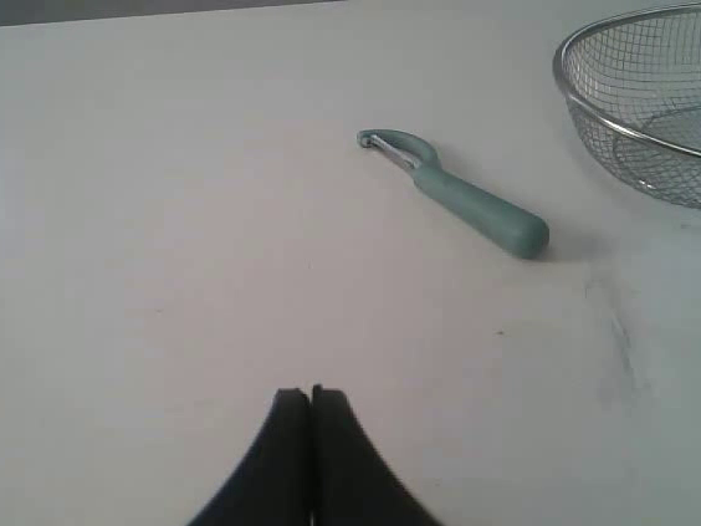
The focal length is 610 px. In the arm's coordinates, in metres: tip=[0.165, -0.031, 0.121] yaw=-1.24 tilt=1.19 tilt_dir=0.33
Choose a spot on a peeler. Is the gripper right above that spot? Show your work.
Peeler: at (464, 202)
Where the gripper would land: below the image
Error right in the image ≈ 0.095 m
Error up in the image ≈ 0.233 m
Image right, in the arm's axes = (cos(yaw), sin(yaw)) = (cos(-1.24), sin(-1.24)) = (0.325, -0.946)
Image up, in the arm's axes = (-sin(yaw), cos(yaw)) = (0.946, 0.325)
Move = error right × image right + error up × image up = 0.095 × (0.325, -0.946) + 0.233 × (0.946, 0.325) = (0.251, -0.014) m
Goal = tip + move = (0.165, -0.031) + (0.251, -0.014) = (0.416, -0.045) m
Length of the move = √(0.251² + (-0.014)²) = 0.251 m
Lined up (within 0.02 m)? 0.251 ≥ 0.02, so no
